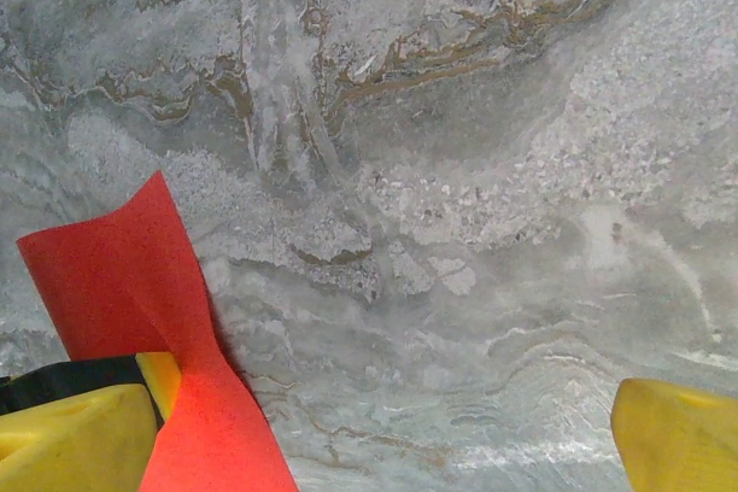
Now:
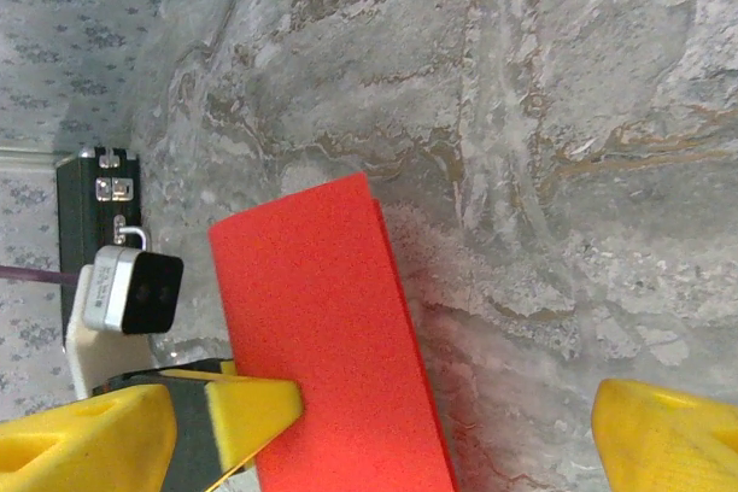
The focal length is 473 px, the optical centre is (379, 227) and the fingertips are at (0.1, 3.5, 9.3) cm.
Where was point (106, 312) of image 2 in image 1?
out of view
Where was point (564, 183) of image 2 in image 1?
[351, 109]
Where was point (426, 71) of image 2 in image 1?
out of view
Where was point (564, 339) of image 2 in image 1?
[366, 280]
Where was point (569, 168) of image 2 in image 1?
[353, 91]
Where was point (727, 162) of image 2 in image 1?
[496, 71]
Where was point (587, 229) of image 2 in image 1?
[376, 159]
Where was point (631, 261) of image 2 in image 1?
[418, 188]
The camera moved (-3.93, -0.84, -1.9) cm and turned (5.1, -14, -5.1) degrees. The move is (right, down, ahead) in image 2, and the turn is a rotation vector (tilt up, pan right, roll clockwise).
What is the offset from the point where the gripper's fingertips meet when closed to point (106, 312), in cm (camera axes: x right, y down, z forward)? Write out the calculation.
In image 1: out of view, so can't triangulate
Depth ≈ 22.5 cm
Right of the camera = (x - centre x) * depth / focal length = (106 - 379) * 22.5 / 473 = -13.0 cm
Down from the camera = (y - centre y) * depth / focal length = (312 - 227) * 22.5 / 473 = 4.0 cm
From the fingertips = (right, down, depth) - fingertips = (-13.0, 4.0, 22.5) - (0.1, 3.5, 9.3) = (-13.1, 0.5, 13.2) cm
Would closing now pinch that exact spot? no
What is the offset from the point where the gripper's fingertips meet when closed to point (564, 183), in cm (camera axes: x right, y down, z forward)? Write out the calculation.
In image 1: (351, 109)
Lens distortion: small
Without the rotation = (351, 109) rotated by (-5.1, 14, 5.1) degrees = (476, 154)
Disparity in x = 476 - 564 = -88 px
Pixels from centre = 476 - 379 = 97 px
Depth = (focal length * move right - pixels from centre * move ahead) / disparity = (473 * (-3.93) - 97 * (-1.9)) / (-88) = (-1858.89 - (-184.3)) / (-88) = -1674.59 / (-88) = 19.0 cm
Right of the camera = (x - centre x) * depth / focal length = (564 - 379) * 19.0 / 473 = 7.4 cm
Down from the camera = (y - centre y) * depth / focal length = (183 - 227) * 19.0 / 473 = -1.8 cm
From the fingertips = (right, down, depth) - fingertips = (7.4, -1.8, 19.0) - (0.1, 3.5, 9.3) = (7.3, -5.3, 9.7) cm
Would closing now pinch that exact spot? no
